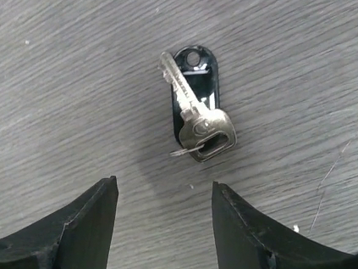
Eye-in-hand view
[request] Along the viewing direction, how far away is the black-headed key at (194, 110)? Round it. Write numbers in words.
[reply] Fifteen centimetres
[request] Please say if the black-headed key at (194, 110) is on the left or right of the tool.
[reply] Right
